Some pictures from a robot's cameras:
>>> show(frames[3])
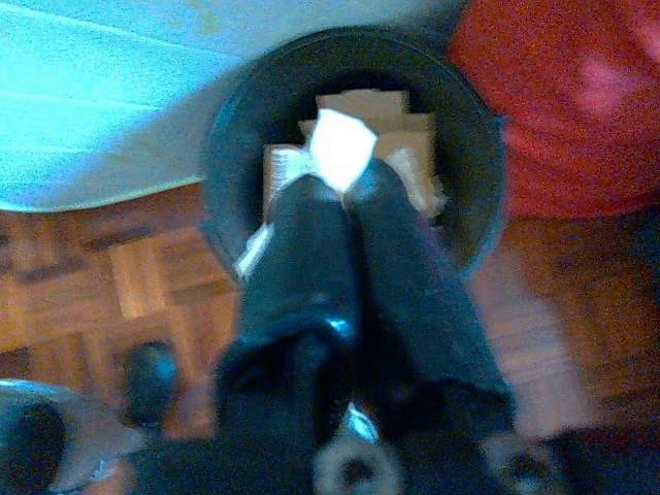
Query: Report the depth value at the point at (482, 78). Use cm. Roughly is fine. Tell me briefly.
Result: Its depth is about 41 centimetres.
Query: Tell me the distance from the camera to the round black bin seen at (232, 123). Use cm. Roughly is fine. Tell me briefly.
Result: Depth: 44 centimetres.
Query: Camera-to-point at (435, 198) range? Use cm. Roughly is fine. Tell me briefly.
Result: About 52 centimetres.
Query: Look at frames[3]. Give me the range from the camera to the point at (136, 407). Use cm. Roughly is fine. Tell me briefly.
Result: It's about 62 centimetres away.
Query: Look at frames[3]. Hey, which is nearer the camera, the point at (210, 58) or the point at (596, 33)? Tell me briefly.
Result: The point at (596, 33) is closer.
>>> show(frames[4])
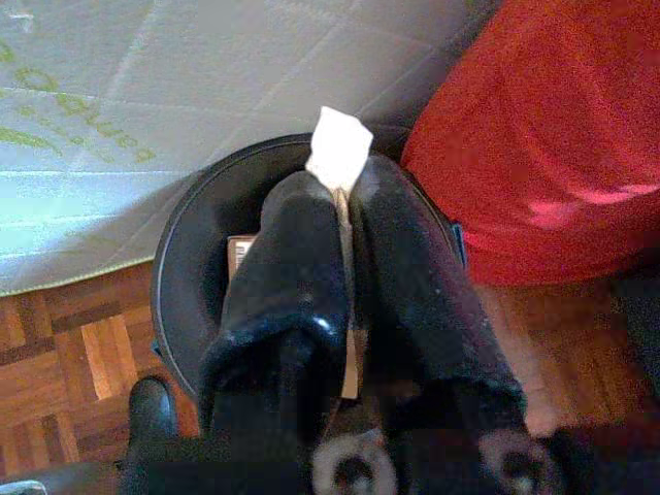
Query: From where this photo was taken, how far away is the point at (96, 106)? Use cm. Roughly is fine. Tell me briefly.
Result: The point at (96, 106) sits about 26 centimetres away.
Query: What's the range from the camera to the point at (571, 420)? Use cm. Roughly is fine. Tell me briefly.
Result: Its depth is about 66 centimetres.
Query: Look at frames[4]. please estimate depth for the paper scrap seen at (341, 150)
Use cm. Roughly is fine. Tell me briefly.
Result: Its depth is about 8 centimetres.
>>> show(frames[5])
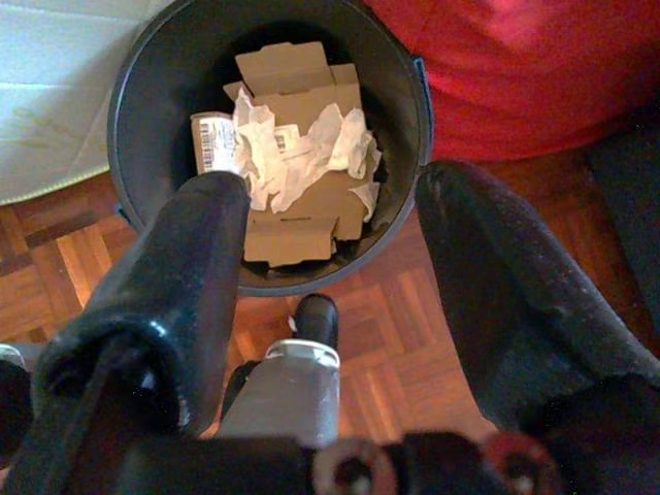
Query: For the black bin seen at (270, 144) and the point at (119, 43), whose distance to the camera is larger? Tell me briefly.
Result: The black bin seen at (270, 144), it's more distant.
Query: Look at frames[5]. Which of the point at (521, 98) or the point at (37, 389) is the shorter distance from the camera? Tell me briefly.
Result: The point at (37, 389) is nearer.
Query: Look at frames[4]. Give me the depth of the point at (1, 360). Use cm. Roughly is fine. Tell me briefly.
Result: Approximately 66 centimetres.
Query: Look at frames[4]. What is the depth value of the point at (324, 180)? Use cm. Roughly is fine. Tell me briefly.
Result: 8 centimetres from the camera.
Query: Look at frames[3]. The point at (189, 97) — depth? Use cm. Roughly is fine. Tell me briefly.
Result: About 47 centimetres from the camera.
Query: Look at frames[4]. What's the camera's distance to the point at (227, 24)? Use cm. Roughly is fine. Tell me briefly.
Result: It's 23 centimetres away.
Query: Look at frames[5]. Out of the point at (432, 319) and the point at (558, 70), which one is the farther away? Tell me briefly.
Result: The point at (432, 319) is more distant.
